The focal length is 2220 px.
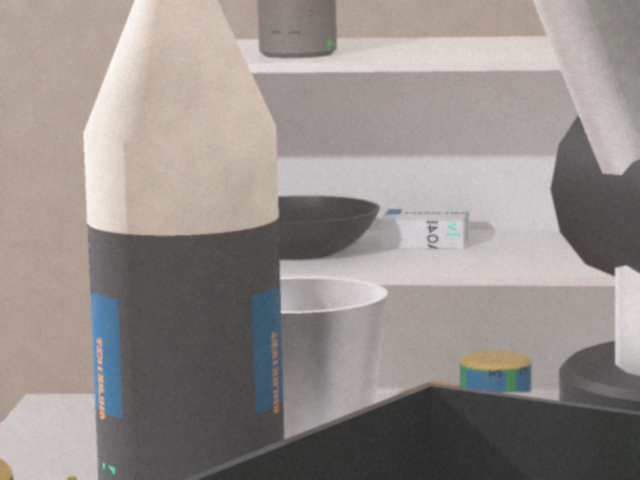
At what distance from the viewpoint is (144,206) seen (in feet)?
2.789

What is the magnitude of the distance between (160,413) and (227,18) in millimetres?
3521

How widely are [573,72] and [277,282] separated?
24.4cm

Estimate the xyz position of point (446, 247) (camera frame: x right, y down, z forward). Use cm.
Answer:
(13.4, 0.8, 235.8)

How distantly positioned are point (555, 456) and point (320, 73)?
1.599 metres

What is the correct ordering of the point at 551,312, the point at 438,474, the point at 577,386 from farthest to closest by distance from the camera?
the point at 551,312 → the point at 577,386 → the point at 438,474

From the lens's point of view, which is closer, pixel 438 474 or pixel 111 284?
pixel 111 284

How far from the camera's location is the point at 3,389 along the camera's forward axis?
4147 mm

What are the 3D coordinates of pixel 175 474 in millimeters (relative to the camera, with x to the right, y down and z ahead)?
(-56, 91, 867)

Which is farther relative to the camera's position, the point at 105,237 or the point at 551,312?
the point at 551,312

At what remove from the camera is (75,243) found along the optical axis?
13.785 feet

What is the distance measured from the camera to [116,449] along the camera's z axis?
0.877 metres

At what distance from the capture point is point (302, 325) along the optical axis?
38.30 inches

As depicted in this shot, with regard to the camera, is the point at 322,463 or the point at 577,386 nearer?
the point at 322,463

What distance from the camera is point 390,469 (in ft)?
2.939

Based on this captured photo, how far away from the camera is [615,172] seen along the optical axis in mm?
1074

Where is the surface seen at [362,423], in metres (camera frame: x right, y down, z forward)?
(0.017, 0.072, 0.876)

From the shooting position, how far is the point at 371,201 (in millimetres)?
2382

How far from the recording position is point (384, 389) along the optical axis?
2515 millimetres

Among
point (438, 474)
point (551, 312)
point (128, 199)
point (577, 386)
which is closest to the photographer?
point (128, 199)

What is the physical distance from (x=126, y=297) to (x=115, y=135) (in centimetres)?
6.3

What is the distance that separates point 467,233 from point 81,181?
1894 millimetres

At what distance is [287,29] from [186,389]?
139.7 centimetres
